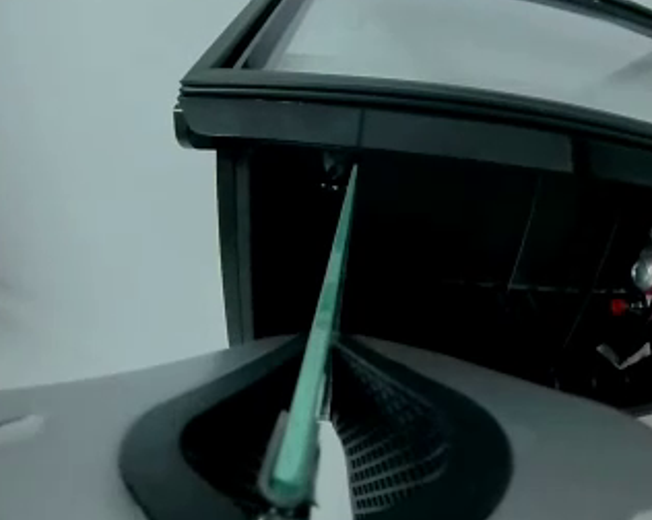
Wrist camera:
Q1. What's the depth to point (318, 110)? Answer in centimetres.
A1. Roughly 17.9 centimetres from the viewpoint.

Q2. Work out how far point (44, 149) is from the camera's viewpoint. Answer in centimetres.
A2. About 71.3 centimetres from the camera.

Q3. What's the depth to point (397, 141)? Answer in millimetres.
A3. I'd say 187 millimetres.

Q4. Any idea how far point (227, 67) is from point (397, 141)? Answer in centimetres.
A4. 13.3 centimetres

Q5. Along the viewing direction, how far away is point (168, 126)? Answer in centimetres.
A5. It's 61.8 centimetres away.

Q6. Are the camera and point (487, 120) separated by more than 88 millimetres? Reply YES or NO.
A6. YES

